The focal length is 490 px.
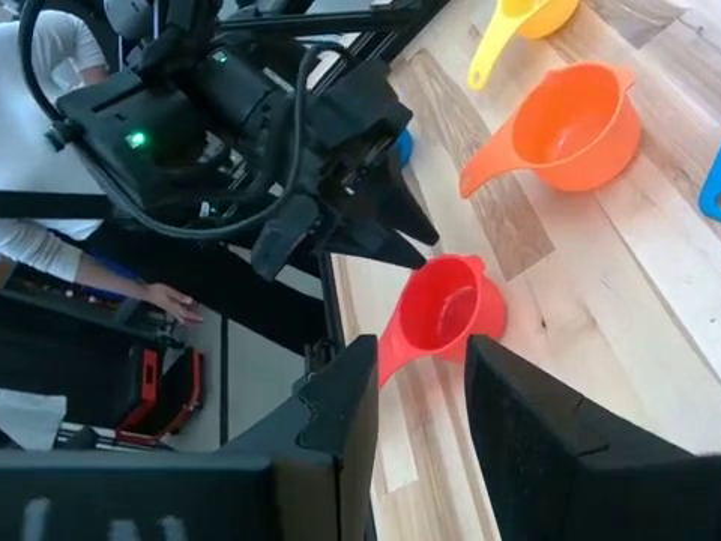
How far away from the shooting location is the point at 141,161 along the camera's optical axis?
30.1 centimetres

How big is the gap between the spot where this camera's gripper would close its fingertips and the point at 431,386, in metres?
0.311

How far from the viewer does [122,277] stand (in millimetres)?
1209

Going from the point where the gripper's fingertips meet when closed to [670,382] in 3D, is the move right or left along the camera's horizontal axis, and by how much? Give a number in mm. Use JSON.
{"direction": "right", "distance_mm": 169}

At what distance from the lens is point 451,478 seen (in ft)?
1.181

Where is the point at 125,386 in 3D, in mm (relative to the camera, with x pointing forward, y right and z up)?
(2437, -1165, -578)

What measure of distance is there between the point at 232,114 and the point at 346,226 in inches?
4.25

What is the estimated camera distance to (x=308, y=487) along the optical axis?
4.5 centimetres

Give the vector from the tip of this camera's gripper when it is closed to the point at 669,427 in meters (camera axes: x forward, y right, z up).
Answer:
(0.161, 0.163, -0.070)

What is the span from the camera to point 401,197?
37.0 centimetres

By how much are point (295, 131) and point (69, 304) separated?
260.4 cm

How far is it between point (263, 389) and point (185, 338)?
0.994 meters

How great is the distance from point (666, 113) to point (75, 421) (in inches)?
104.04

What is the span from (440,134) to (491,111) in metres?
0.063

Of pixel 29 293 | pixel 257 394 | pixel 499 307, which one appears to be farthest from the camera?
pixel 29 293

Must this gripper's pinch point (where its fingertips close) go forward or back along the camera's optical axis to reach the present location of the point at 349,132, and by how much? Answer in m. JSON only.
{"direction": "forward", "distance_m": 0.202}

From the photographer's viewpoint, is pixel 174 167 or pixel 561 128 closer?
pixel 174 167

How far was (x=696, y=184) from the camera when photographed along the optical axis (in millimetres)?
309

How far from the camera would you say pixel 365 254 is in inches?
13.88

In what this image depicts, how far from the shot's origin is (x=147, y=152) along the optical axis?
304 millimetres

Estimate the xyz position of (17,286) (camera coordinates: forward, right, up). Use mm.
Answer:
(2343, -1627, -75)

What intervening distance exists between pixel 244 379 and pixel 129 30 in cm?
209.0

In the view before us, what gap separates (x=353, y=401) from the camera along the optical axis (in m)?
0.073

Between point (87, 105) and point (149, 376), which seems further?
point (149, 376)

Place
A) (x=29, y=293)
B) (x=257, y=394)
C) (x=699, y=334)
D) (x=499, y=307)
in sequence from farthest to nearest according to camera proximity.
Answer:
(x=29, y=293), (x=257, y=394), (x=499, y=307), (x=699, y=334)

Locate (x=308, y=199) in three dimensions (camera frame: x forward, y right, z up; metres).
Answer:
(0.301, -0.031, 0.044)

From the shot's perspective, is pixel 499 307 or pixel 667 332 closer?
pixel 667 332
